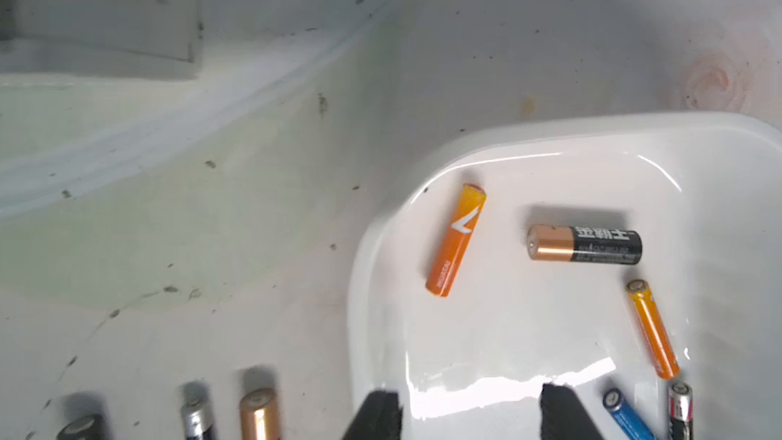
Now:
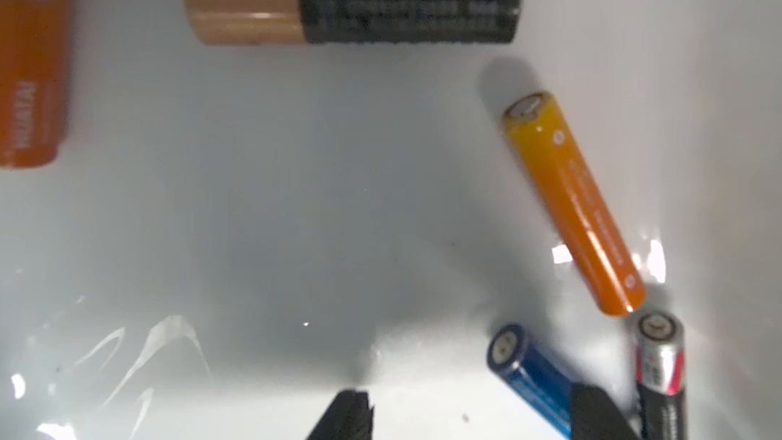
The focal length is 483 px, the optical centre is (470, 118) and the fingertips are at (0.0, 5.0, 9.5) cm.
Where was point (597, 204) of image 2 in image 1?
[662, 329]
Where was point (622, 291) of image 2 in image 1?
[669, 366]
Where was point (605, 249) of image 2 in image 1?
[664, 348]
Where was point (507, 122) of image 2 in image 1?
[628, 292]
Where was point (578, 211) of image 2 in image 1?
[654, 331]
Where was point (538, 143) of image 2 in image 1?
[639, 302]
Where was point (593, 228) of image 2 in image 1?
[660, 339]
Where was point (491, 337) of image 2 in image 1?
[608, 393]
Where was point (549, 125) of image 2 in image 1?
[645, 294]
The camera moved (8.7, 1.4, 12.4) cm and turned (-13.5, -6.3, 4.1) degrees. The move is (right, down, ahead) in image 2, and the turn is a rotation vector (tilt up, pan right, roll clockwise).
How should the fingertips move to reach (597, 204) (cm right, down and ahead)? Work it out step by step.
Match in image 1: (662, 329)
Lens distortion: small
Without the rotation = (662, 329) rotated by (13.5, 6.3, -4.1) degrees = (721, 196)
Parallax in x = 721 - 597 = 124 px
Pixels from centre = 721 - 470 = 251 px
Depth = (focal length * move right - pixels from centre * move ahead) / parallax = (483 * 8.7 - 251 * 12.4) / 124 = (4202.1 - 3112.4) / 124 = 1089.7 / 124 = 8.8 cm
Right of the camera = (x - centre x) * depth / focal length = (597 - 470) * 8.8 / 483 = 2.3 cm
Down from the camera = (y - centre y) * depth / focal length = (204 - 118) * 8.8 / 483 = 1.6 cm
From the fingertips = (right, down, depth) - fingertips = (2.3, 1.6, 8.8) - (0.0, 5.0, 9.5) = (2.3, -3.4, -0.7) cm
If I closed now, would that point be between the fingertips? no
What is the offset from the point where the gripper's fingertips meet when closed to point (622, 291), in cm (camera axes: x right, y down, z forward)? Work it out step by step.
Match in image 1: (669, 366)
Lens distortion: small
Without the rotation = (669, 366) rotated by (13.5, 6.3, -4.1) degrees = (727, 229)
Parallax in x = 727 - 622 = 105 px
Pixels from centre = 727 - 470 = 257 px
Depth = (focal length * move right - pixels from centre * move ahead) / parallax = (483 * 8.7 - 257 * 12.4) / 105 = (4202.1 - 3186.8) / 105 = 1015.3 / 105 = 9.7 cm
Right of the camera ≈ 3.0 cm
Down from the camera ≈ 3.2 cm
From the fingertips = (right, down, depth) - fingertips = (3.0, 3.2, 9.7) - (0.0, 5.0, 9.5) = (3.0, -1.8, 0.2) cm
If I closed now, would that point be between the fingertips? maybe
